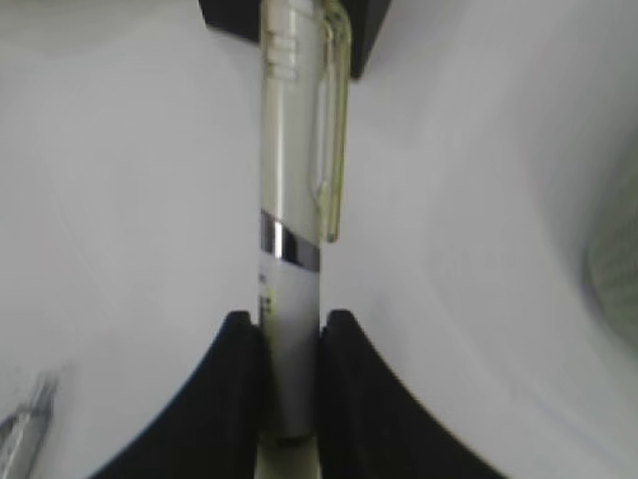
The estimated depth of the surface at (492,471) from the camera is 7.2 centimetres.
From the viewpoint of this photo, the surface at (438,161) is 24.7 centimetres away.
Measured from the camera, the surface at (70,368) is 22.9 centimetres away.
Measured in 3D, the distance from the surface at (265,373) to the surface at (70,368) is 14.5 centimetres.
